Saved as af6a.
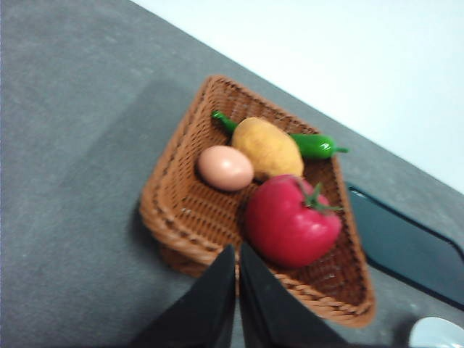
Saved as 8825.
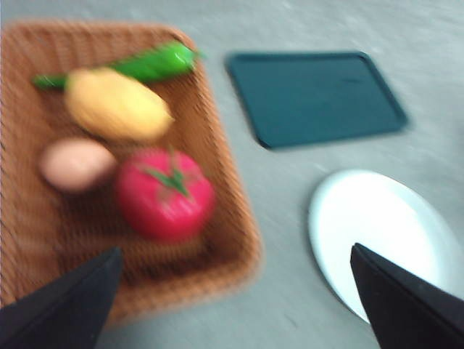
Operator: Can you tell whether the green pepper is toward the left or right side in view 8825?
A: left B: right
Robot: A
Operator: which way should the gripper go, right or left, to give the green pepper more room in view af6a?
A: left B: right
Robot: A
